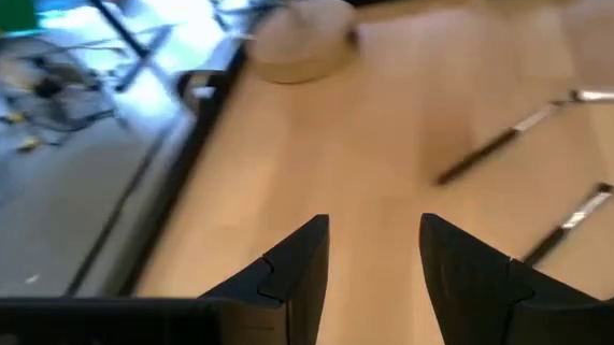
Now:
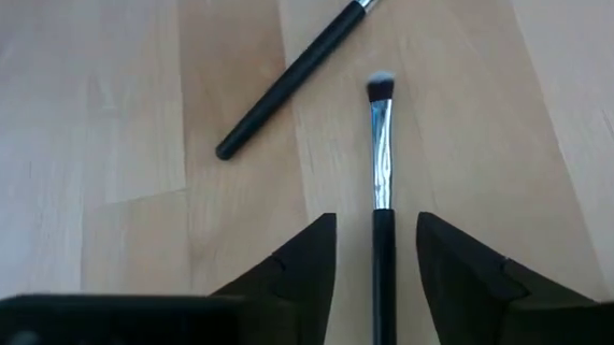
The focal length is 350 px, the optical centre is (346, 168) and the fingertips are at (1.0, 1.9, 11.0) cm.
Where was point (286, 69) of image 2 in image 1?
[472, 150]
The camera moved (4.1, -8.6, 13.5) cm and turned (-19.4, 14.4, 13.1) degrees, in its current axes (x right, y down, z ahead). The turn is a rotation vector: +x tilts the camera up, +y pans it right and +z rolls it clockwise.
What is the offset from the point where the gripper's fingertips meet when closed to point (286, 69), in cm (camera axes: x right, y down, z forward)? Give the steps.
Same point in image 1: (472, 150)
Lens distortion: small
With the camera's turn undone = (472, 150) rotated by (19.4, -14.4, -13.1) degrees = (364, 9)
Disparity in x = 364 - 286 = 78 px
Pixels from centre = 364 - 346 = 18 px
Depth = (focal length × move right - pixels from centre × move ahead) / disparity = (350 × 4.1 - 18 × 13.5) / 78 = (1435 - 243) / 78 = 1192 / 78 = 15.3 cm
Right of the camera = (x - centre x) × depth / focal length = (286 - 346) × 15.3 / 350 = -2.6 cm
Down from the camera = (y - centre y) × depth / focal length = (69 - 168) × 15.3 / 350 = -4.3 cm
From the fingertips = (right, down, depth) - fingertips = (-2.6, -4.3, 15.3) - (1.0, 1.9, 11.0) = (-3.6, -6.2, 4.3) cm
Is that point where the fingertips would close? no
